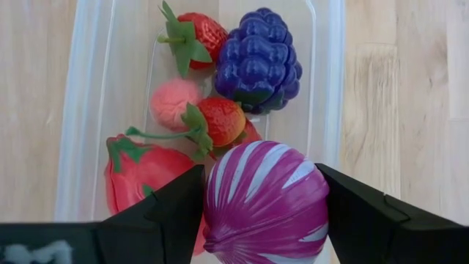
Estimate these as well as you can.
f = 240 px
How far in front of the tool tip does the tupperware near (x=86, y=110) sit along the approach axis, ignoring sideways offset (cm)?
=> 4.5
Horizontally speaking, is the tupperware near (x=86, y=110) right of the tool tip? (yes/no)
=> no
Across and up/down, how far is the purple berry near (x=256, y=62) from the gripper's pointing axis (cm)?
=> 0.1 left, 4.7 up
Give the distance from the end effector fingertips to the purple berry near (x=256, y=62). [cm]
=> 5.4
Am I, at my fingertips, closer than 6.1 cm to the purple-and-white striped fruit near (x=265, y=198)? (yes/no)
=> yes
